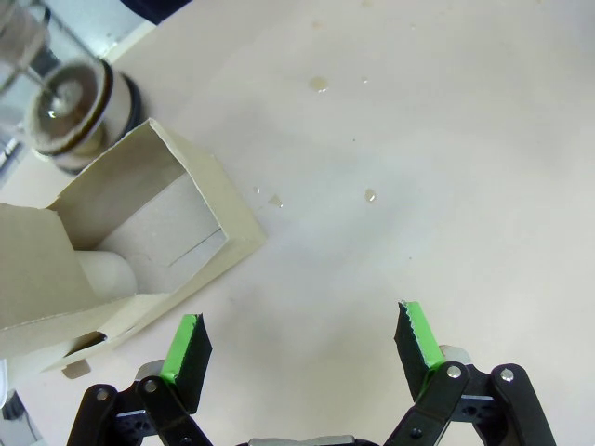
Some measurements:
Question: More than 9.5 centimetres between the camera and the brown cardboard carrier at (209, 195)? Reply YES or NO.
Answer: YES

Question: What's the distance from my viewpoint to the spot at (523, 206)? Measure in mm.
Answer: 219 millimetres

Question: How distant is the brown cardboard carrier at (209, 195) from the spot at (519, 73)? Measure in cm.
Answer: 26.8 centimetres

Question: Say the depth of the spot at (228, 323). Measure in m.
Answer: 0.247 metres

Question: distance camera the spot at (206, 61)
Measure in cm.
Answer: 26.4 centimetres

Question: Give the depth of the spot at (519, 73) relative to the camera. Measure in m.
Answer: 0.224 metres

